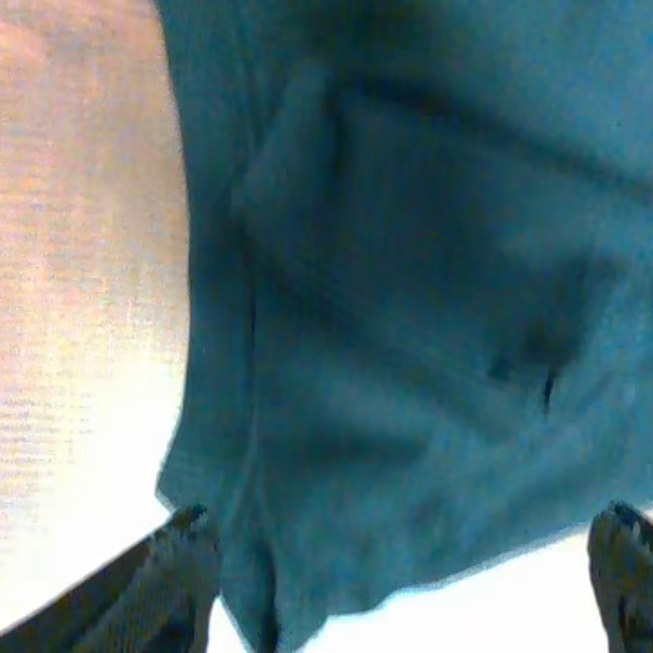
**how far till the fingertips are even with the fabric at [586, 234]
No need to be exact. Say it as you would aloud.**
eleven centimetres

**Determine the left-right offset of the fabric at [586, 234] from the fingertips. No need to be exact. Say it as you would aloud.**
six centimetres to the right

